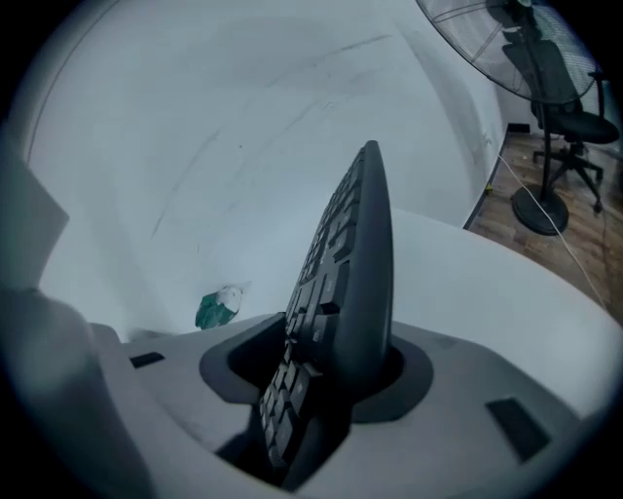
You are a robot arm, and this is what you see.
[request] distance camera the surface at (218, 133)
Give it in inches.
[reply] 9.7 inches
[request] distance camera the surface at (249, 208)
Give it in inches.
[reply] 13.4 inches
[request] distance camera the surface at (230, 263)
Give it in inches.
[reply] 15.1 inches
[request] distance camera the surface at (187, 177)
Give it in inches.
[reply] 10.4 inches
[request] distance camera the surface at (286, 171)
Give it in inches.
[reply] 12.9 inches
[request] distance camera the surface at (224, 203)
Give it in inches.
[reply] 12.5 inches
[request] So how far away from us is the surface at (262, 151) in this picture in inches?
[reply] 11.6 inches
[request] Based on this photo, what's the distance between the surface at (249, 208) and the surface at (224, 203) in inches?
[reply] 2.5 inches
